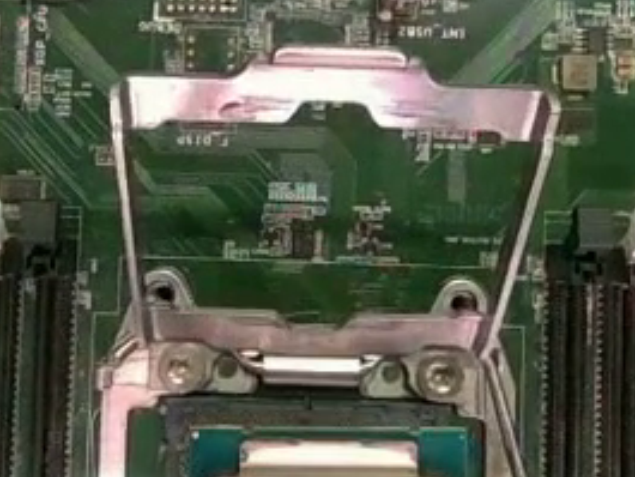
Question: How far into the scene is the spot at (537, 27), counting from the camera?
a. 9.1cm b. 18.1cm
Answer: b

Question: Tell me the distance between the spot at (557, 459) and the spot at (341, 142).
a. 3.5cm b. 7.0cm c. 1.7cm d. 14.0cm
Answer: b

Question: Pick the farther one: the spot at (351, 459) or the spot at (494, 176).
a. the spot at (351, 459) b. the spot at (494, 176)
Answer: b

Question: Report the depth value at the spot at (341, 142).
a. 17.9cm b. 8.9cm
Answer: a

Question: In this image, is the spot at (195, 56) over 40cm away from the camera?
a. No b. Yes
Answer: a

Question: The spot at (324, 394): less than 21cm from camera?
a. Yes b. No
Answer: a

